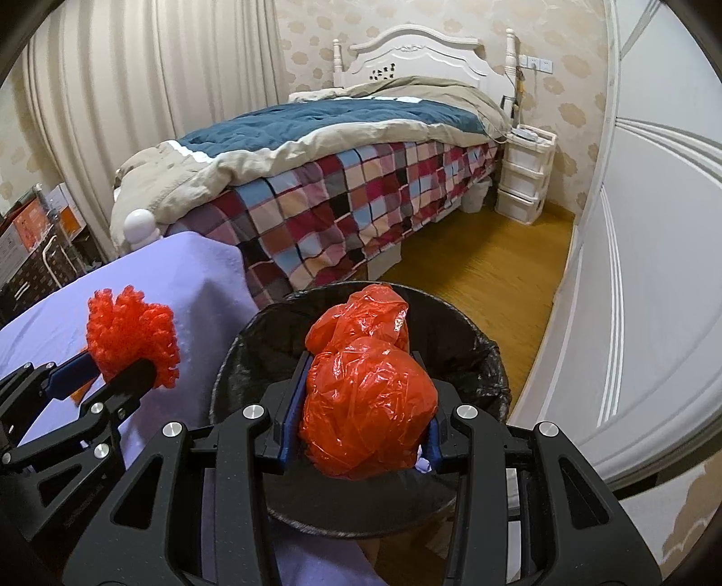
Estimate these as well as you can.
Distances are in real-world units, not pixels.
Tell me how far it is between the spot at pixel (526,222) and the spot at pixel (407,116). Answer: They're about 1103 mm apart.
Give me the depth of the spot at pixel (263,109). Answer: Its depth is about 1490 mm.
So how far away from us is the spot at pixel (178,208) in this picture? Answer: Estimated at 380 mm.
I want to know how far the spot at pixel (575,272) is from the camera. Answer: Looks like 720 mm.
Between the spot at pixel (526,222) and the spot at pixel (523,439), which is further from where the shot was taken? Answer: The spot at pixel (526,222) is more distant.
